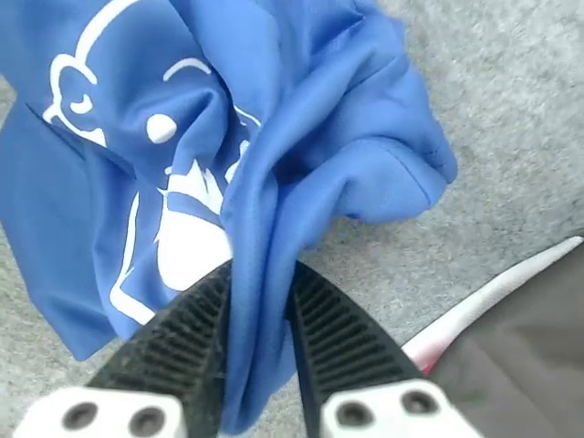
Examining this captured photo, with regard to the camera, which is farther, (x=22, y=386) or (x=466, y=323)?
(x=22, y=386)

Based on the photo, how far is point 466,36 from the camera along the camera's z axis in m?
0.163

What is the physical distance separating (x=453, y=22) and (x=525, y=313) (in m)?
0.117

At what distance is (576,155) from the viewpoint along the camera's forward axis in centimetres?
18.1

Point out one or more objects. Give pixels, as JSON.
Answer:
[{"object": "blue shirt", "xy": [301, 155]}]

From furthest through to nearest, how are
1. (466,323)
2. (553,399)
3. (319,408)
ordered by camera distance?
(466,323), (553,399), (319,408)

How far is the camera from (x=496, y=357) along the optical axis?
165mm

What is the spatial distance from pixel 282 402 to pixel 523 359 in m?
0.131

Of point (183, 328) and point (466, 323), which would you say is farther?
point (466, 323)

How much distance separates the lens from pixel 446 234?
19.6 cm

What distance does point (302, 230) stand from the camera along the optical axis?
119 millimetres

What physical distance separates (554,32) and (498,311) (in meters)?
0.113

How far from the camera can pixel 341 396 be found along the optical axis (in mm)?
77

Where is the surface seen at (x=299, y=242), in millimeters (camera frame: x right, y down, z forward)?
(4, 8, 120)

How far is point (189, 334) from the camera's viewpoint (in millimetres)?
96

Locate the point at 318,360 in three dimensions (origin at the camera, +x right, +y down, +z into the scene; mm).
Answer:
(7, 32, 91)

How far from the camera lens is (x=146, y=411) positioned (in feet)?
0.240

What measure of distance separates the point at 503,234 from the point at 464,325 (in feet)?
0.163
